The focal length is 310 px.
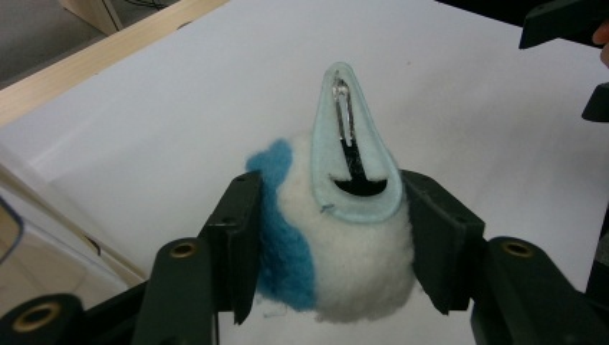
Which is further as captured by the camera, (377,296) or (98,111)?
(98,111)

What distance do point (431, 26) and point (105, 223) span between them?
44.9 cm

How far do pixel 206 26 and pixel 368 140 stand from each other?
42.0cm

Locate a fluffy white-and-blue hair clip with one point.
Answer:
(338, 237)

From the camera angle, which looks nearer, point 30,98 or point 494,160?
point 494,160

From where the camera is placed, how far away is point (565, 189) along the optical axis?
0.898 ft

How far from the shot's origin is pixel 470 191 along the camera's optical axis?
27.3cm

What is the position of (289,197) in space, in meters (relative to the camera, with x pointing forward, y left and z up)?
(0.081, 0.004, -0.006)

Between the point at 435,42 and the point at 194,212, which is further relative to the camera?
the point at 435,42

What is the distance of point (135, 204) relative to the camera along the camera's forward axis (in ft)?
0.887

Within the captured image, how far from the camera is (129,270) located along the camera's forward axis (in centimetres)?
23.4

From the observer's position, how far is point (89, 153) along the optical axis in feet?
0.998

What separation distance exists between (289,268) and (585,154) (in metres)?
0.350

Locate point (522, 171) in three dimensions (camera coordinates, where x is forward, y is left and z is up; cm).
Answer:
(28.5, -20.0, 0.1)

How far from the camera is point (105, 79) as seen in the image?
367 millimetres

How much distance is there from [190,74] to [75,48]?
1656 mm

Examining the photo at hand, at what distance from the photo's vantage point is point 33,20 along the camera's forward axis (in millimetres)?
1702

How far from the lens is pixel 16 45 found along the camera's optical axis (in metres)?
1.579
